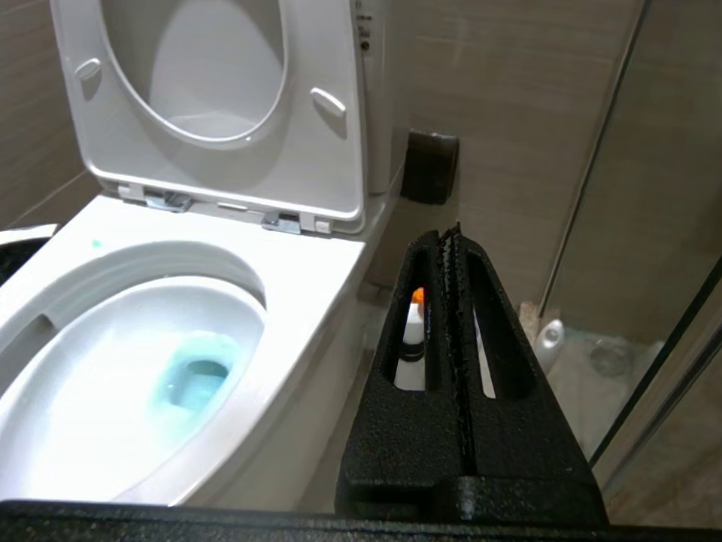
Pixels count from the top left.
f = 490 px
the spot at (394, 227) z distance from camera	101.1 cm
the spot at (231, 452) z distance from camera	44.1 cm
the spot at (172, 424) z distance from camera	65.7 cm
